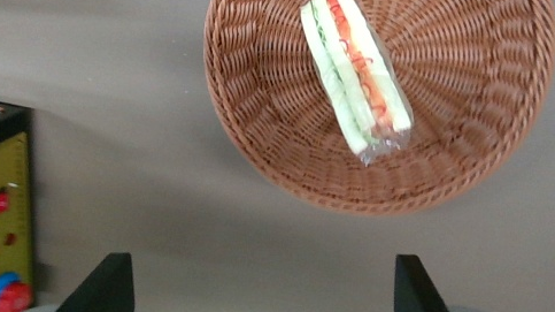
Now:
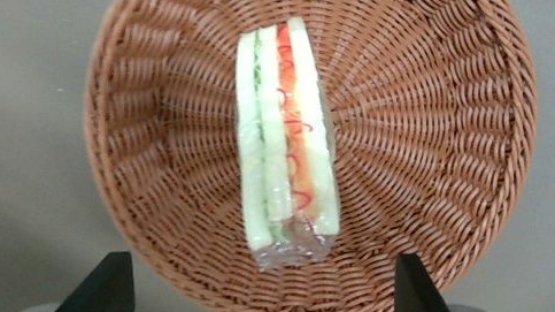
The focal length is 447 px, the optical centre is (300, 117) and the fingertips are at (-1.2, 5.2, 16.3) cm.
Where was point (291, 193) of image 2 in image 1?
[370, 109]
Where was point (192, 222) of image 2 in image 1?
[309, 156]
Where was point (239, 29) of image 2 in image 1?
[297, 3]
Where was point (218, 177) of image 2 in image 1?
[317, 118]
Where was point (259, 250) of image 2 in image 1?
[360, 152]
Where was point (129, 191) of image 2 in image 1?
[259, 146]
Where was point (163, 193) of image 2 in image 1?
[282, 141]
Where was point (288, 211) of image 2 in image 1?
[372, 120]
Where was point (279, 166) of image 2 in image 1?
[357, 93]
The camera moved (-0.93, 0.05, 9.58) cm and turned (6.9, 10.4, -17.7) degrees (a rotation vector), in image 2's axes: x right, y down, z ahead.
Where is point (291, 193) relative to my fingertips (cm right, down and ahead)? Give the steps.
Same point in image 1: (370, 109)
Lens distortion: small
Without the rotation = (370, 109) rotated by (-6.9, -10.4, 17.7) degrees = (281, 171)
Disparity in y = 171 - 193 = -22 px
Pixels from centre = 171 - 117 = 54 px
Depth = (focal length × move down - pixels from centre × move ahead) / disparity = (447 × 0.05 - 54 × 9.58) / (-22) = (22.35 - 517.32) / (-22) = -494.97 / (-22) = 22.5 cm
Right of the camera = (x - centre x) × depth / focal length = (291 - 300) × 22.5 / 447 = -0.5 cm
Down from the camera = (y - centre y) × depth / focal length = (193 - 117) × 22.5 / 447 = 3.8 cm
From the fingertips = (right, down, depth) - fingertips = (-0.5, 3.8, 22.5) - (-1.2, 5.2, 16.3) = (0.7, -1.4, 6.2) cm
Would the fingertips close on that exact spot? no
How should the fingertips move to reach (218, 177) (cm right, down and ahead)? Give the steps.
Same point in image 1: (317, 118)
Lens distortion: small
Without the rotation = (317, 118) rotated by (-6.9, -10.4, 17.7) degrees = (227, 164)
Disparity in y = 164 - 177 = -13 px
Pixels from centre = 164 - 117 = 47 px
Depth = (focal length × move down - pixels from centre × move ahead) / disparity = (447 × 0.05 - 47 × 9.58) / (-13) = (22.35 - 450.26) / (-13) = -427.91 / (-13) = 32.9 cm
Right of the camera = (x - centre x) × depth / focal length = (218 - 300) × 32.9 / 447 = -6.0 cm
Down from the camera = (y - centre y) × depth / focal length = (177 - 117) × 32.9 / 447 = 4.4 cm
From the fingertips = (right, down, depth) - fingertips = (-6.0, 4.4, 32.9) - (-1.2, 5.2, 16.3) = (-4.8, -0.8, 16.6) cm
Would the fingertips close on that exact spot? no
